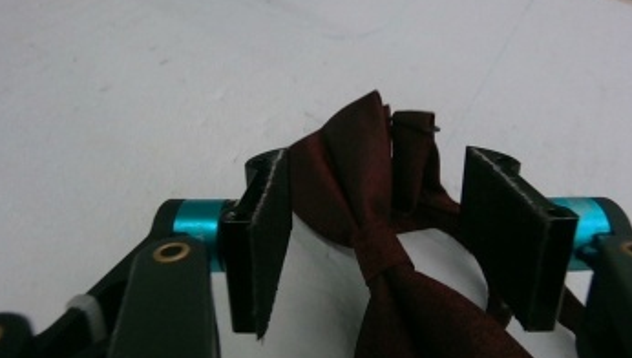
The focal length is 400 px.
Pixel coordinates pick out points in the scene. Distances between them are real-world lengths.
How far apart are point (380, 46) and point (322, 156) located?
4.55 inches

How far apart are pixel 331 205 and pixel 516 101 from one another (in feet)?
0.44

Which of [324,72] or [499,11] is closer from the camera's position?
[324,72]

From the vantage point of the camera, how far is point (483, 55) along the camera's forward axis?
237 millimetres

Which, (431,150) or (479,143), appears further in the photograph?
(479,143)

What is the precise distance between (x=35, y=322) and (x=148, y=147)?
0.257 feet

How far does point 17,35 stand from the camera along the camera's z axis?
223 millimetres

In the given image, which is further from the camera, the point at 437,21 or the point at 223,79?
the point at 437,21

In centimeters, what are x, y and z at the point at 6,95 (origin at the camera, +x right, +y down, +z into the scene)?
(-14.7, -4.0, 19.3)

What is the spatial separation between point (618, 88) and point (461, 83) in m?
0.10

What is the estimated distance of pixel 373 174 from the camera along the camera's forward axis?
0.482ft

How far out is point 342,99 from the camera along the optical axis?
20.6 cm

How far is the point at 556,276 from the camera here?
70mm

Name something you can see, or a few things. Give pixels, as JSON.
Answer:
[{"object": "dark red bow tie", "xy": [386, 220]}]

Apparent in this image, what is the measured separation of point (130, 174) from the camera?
168 mm

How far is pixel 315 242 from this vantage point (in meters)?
0.15

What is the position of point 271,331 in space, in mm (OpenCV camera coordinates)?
(-14, 50, 132)

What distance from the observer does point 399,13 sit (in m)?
0.26
